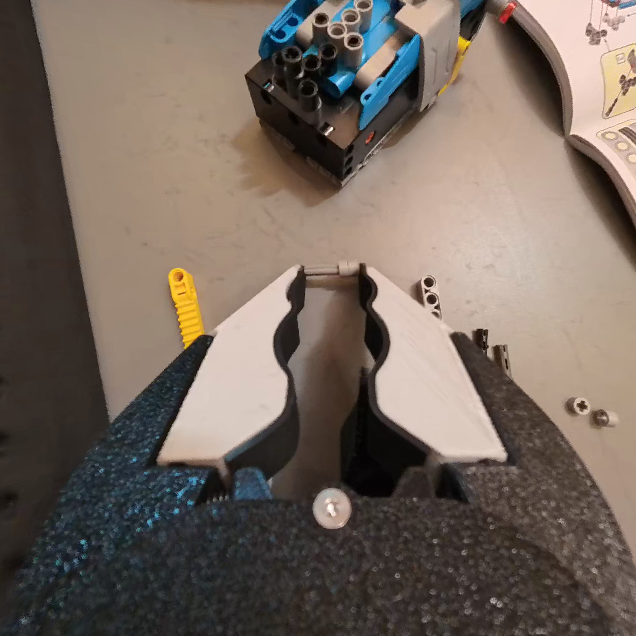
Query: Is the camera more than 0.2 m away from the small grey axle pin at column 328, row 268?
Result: no
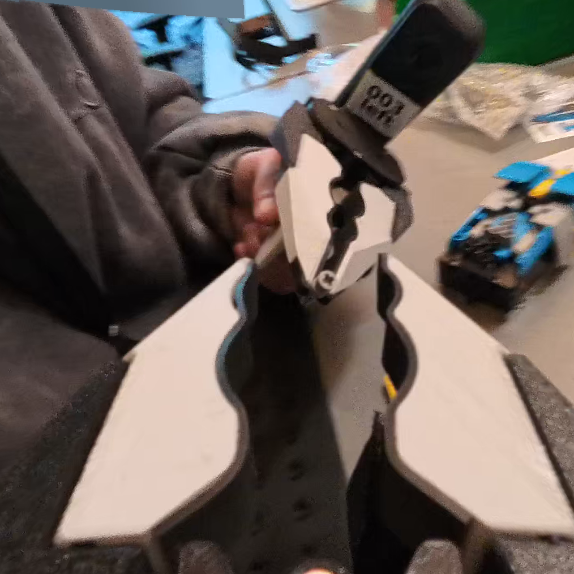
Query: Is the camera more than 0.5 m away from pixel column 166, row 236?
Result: no
